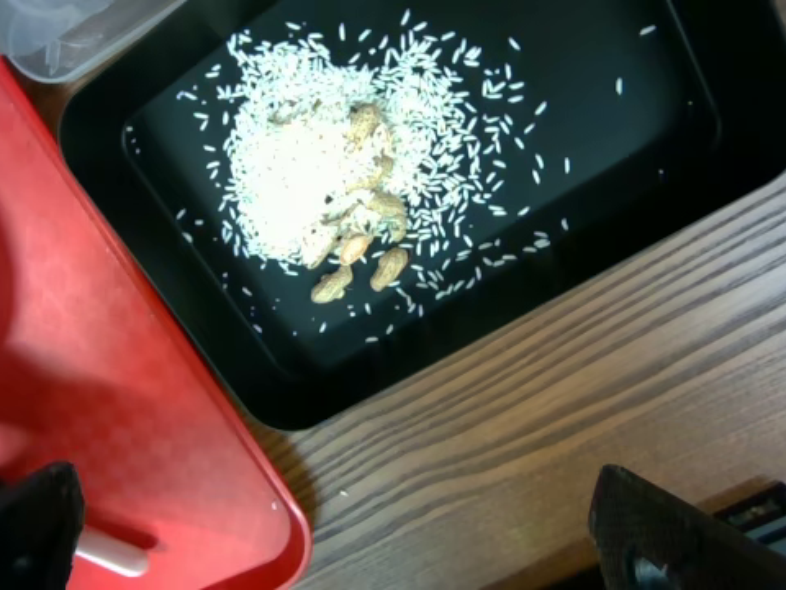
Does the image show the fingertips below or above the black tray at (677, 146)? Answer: In the image, the fingertips are below the black tray at (677, 146).
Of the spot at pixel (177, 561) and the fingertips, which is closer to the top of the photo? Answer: The fingertips are nearer the top of the photo than the spot at pixel (177, 561).
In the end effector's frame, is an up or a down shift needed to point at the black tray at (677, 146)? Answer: You'd move up.
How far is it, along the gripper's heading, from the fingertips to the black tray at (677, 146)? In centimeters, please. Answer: The black tray at (677, 146): 18.3 centimeters.
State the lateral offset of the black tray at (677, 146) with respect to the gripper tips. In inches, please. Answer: Best guess: 6.3 inches right.
